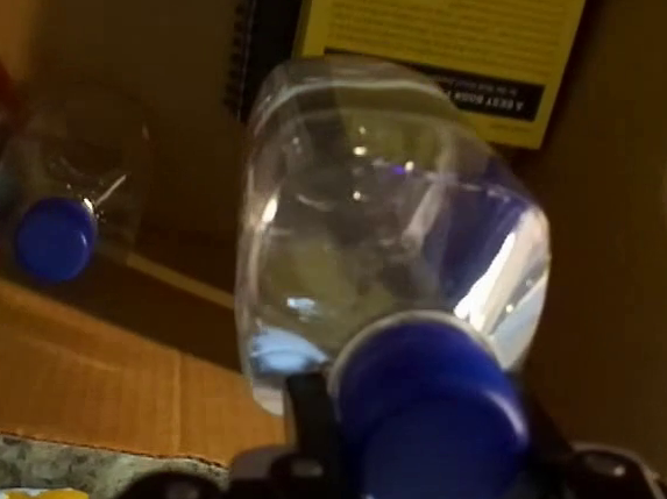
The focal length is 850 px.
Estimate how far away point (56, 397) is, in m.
0.303
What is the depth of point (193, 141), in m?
0.489
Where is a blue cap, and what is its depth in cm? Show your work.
Position in the image: (425, 390)
Endpoints: (345, 442), (519, 396)
Span in the image = √((519 − 345)² + (442 − 396)²) = 180 px
Real span ≈ 2.9 cm
Distance from the camera = focal length × real span / span in the image = 850 × 2.9 / 180 = 13.7 cm
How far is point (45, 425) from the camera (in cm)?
28.4
